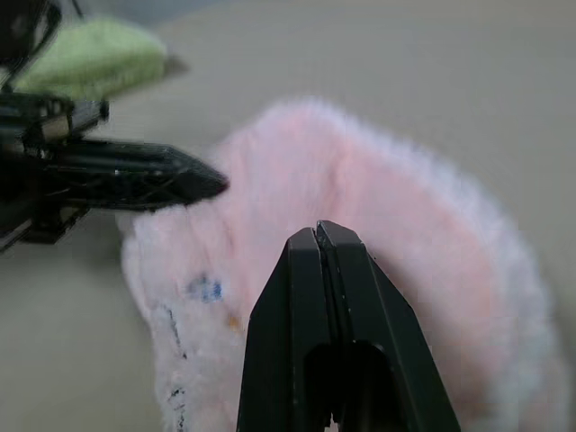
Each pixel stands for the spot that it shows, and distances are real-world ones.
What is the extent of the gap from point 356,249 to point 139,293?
0.100 metres

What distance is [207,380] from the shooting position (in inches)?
4.10

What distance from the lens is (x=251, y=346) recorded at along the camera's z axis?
61 millimetres

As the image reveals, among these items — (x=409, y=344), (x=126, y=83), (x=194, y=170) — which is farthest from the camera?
(x=126, y=83)

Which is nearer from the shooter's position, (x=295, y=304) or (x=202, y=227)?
(x=295, y=304)

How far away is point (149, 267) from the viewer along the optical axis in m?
0.139

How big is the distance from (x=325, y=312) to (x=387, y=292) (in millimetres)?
14

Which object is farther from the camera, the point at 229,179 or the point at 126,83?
the point at 126,83

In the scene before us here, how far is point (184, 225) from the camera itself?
0.149 metres

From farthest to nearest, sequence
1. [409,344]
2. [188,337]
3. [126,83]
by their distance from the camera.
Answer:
[126,83] > [188,337] > [409,344]

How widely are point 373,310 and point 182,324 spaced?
76 millimetres

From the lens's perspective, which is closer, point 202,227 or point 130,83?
point 202,227

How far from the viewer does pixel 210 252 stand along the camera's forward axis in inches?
5.48

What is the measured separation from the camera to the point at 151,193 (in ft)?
0.528

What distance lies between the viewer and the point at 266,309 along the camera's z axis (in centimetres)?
6.7

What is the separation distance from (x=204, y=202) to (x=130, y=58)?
32.1 cm

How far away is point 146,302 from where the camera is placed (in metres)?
0.131

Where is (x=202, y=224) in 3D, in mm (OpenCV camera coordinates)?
(-34, 4, 148)

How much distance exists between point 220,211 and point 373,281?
0.094 meters

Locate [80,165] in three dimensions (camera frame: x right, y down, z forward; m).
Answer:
(-0.090, -0.022, 0.156)

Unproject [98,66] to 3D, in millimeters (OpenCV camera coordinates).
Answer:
(-199, -161, 378)

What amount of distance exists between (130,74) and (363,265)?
0.412 meters

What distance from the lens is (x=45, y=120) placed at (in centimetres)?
15.1
